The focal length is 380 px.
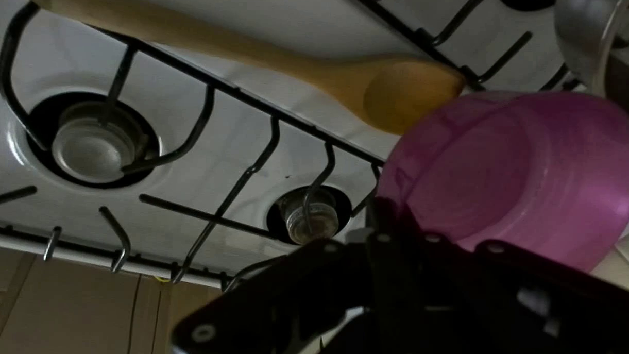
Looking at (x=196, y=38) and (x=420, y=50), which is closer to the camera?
(x=196, y=38)

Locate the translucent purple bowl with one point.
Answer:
(529,184)

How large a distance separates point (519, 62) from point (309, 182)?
0.231m

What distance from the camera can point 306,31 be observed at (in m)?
0.279

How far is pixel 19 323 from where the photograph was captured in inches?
37.50

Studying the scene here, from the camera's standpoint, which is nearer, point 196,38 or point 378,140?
point 196,38

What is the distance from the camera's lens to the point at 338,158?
38.9 centimetres

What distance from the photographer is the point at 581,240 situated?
187 mm

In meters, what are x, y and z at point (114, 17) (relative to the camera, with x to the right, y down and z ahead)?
(-0.124, -0.099, 0.236)

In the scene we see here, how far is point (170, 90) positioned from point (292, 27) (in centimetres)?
11.3

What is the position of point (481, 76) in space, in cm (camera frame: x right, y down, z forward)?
(15.3, -9.2, 34.7)

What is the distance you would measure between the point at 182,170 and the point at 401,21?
23.9 cm

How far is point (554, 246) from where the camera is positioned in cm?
19.1

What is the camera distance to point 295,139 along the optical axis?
365 mm

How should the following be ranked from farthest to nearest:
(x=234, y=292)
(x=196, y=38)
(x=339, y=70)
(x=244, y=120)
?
(x=244, y=120)
(x=339, y=70)
(x=196, y=38)
(x=234, y=292)

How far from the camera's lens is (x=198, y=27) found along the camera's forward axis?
0.253 metres

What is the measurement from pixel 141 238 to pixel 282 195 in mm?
160

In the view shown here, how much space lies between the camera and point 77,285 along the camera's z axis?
3.673ft
